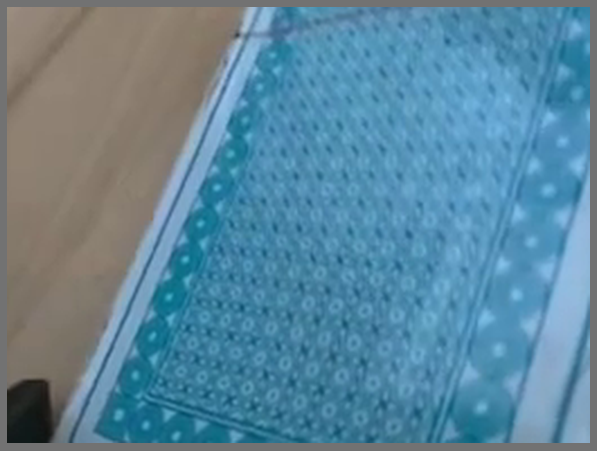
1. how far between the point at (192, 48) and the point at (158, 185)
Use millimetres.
25
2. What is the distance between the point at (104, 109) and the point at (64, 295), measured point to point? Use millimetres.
31
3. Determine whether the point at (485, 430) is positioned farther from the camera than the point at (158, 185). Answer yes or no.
No
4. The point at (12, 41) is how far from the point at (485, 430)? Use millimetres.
94
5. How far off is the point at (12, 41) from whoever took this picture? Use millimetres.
117
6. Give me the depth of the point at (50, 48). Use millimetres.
118
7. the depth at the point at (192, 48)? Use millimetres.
121
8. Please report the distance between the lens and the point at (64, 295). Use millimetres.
105
